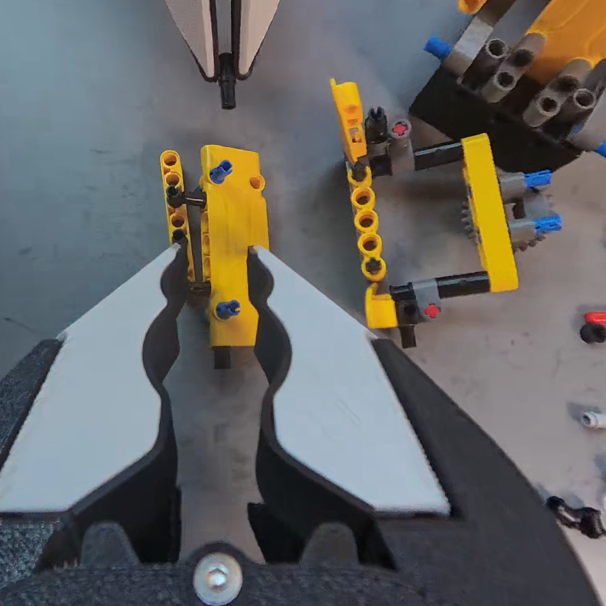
Query: The assembly at pixel (234, 222) from the holed yellow beam at pixel (172, 194), distance (millimeters)?
Result: 26 millimeters.
Query: Pixel (84, 47) from pixel (121, 395), distance (millimeters)?
Result: 161 millimeters.
Query: Pixel (333, 443) from pixel (22, 130), distance (millimeters)?
Result: 168 millimeters.
Query: Pixel (283, 354) from pixel (260, 522), distance (millimeters)?
Result: 89 millimeters.
Query: What's the z-distance of the assembly at pixel (234, 222) from the camera (millimeters)?
Result: 154 millimeters.
